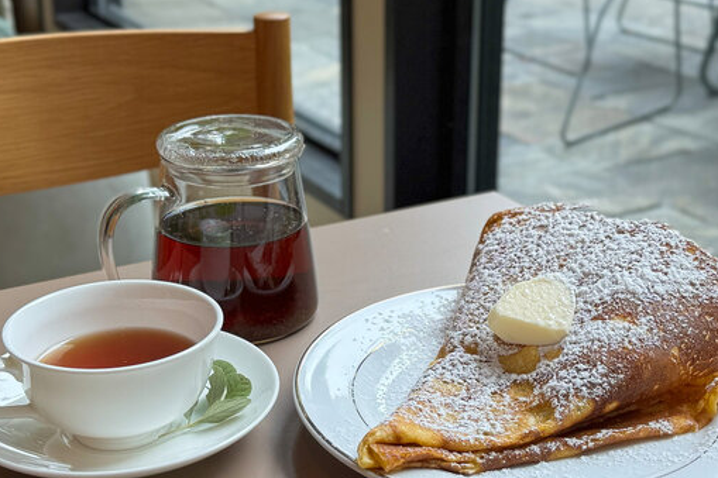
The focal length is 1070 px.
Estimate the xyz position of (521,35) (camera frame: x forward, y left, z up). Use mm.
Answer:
(1922, -291, 364)

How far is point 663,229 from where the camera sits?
710mm

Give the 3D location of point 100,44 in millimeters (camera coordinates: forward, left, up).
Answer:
(1105, 266, 200)

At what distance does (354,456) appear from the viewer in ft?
1.88

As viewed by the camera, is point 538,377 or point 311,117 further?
point 311,117

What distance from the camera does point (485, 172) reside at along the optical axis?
78.8 inches

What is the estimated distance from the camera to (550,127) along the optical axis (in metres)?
1.97

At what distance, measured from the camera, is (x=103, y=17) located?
11.4ft

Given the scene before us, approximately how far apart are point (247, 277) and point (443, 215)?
0.30 meters

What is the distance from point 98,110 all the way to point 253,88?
0.53 ft

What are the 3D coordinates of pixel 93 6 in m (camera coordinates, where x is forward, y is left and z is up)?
(3.51, 0.87, 0.76)

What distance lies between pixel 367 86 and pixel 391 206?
0.23 m

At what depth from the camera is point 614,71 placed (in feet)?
5.96

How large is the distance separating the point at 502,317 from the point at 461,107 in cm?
134

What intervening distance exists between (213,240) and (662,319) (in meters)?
0.30

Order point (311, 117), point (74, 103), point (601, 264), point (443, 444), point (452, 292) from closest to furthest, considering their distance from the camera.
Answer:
point (443, 444) → point (601, 264) → point (452, 292) → point (74, 103) → point (311, 117)

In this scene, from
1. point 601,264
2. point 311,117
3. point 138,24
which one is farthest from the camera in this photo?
point 138,24

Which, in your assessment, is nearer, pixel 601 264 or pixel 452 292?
pixel 601 264

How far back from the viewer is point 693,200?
1.73 meters

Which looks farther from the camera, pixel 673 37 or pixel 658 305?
pixel 673 37

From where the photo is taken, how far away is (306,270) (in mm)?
764

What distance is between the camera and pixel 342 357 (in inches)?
27.2

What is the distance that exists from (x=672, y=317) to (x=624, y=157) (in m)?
1.27
